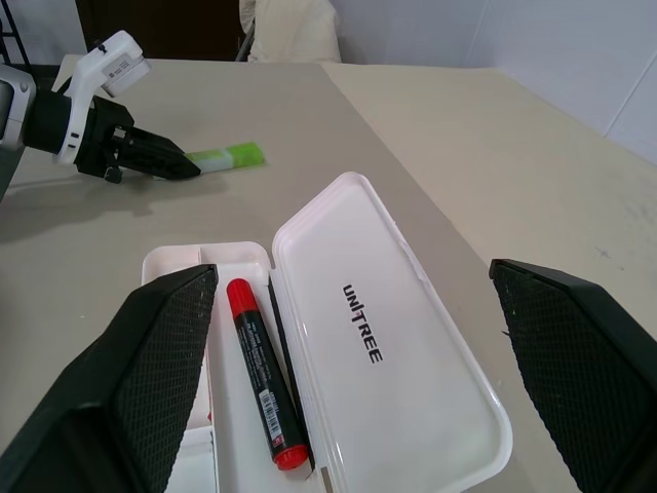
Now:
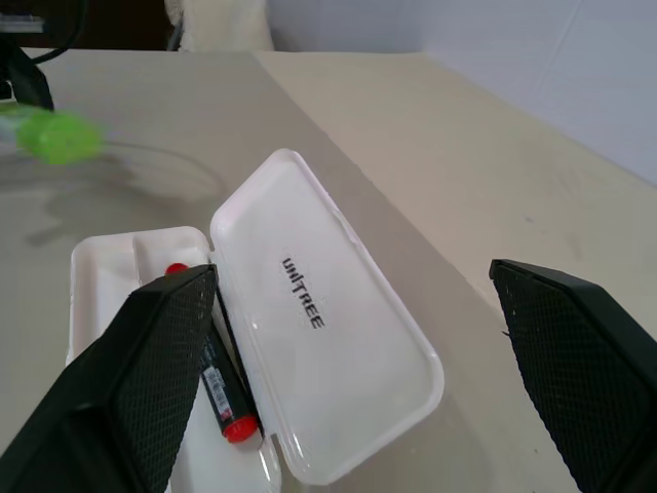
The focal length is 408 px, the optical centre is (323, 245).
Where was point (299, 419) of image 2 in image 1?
[351, 455]
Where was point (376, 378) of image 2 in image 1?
[436, 426]
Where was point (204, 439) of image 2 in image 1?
[255, 463]
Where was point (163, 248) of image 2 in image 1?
[226, 261]
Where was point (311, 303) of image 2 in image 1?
[370, 335]
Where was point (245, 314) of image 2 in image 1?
[302, 338]
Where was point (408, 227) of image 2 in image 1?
[472, 255]
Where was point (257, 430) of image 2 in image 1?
[307, 460]
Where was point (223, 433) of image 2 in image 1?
[273, 460]
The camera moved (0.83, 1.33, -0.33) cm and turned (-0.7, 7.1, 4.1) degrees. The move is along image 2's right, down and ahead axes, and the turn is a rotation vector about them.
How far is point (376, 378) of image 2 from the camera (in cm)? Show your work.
Same point in image 1: (436, 426)
Lens distortion: small
With the camera's turn undone = (436, 426) rotated by (0.7, -7.1, -4.1) degrees = (395, 409)
Parallax in y = 409 - 378 = 31 px
Pixels from centre = 409 - 245 = 164 px
Depth = (focal length * move down - pixels from centre * move ahead) / parallax = (408 * 1.33 - 164 * (-0.33)) / 31 = (542.64 - (-54.12)) / 31 = 596.76 / 31 = 19.3 cm
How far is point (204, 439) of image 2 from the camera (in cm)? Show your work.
Same point in image 1: (255, 463)
Lens distortion: small
With the camera's turn undone = (255, 463) rotated by (0.7, -7.1, -4.1) degrees = (218, 468)
Parallax in y = 468 - 439 = 29 px
Pixels from centre = 468 - 245 = 223 px
Depth = (focal length * move down - pixels from centre * move ahead) / parallax = (408 * 1.33 - 223 * (-0.33)) / 29 = (542.64 - (-73.59)) / 29 = 616.23 / 29 = 21.2 cm
